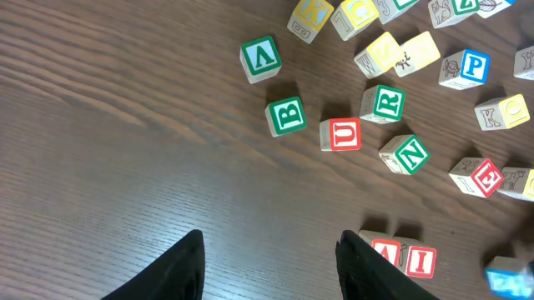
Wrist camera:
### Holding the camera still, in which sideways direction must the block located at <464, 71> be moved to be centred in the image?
left

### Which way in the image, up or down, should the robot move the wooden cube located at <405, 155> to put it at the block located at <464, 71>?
up

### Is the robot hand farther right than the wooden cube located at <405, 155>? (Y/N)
N

